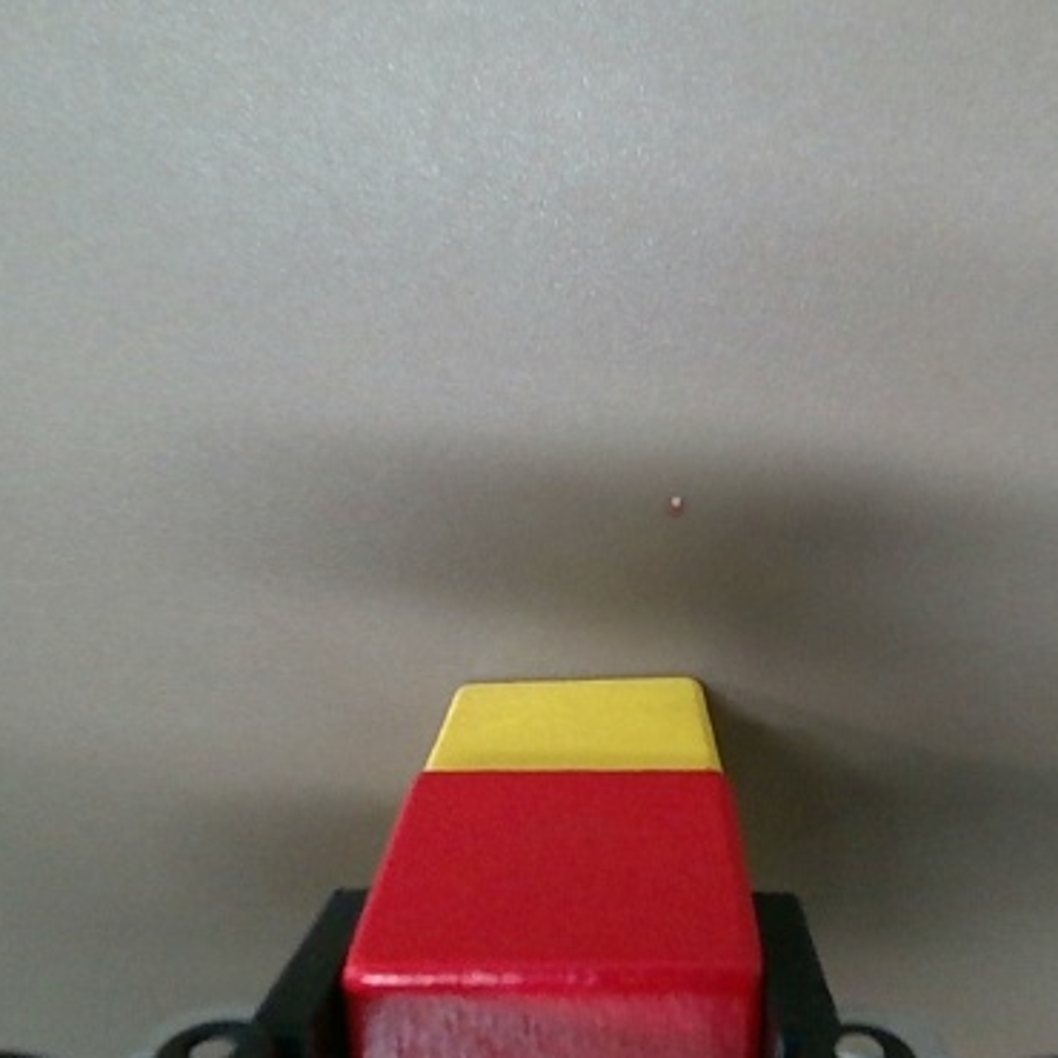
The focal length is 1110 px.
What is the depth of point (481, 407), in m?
0.214
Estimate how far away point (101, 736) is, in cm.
22.5
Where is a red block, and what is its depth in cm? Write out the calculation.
Pixel: (556, 962)
Edges: (347, 989), (759, 989)
Apparent size = 759 - 347 = 412 px
True size ≈ 4.7 cm
Distance from the camera = focal length * true size / apparent size = 1110 * 4.7 / 412 = 12.7 cm
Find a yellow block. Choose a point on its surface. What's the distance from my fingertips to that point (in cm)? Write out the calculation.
Where the fingertips would meet: at (562, 951), depth ≈ 16.4 cm
Yellow block: at (607, 722), depth ≈ 20.0 cm
Forward = object depth - fingertip depth = 20.0 - 16.4 = 3.6 cm
Right of the fingertips ≈ 0.6 cm
Down from the fingertips ≈ -2.8 cm
Straight-line distance = sqrt(forward^2 + right^2 + down^2) = sqrt(3.6^2 + 0.6^2 + (-2.8)^2) = 4.6 cm
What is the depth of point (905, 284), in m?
0.211
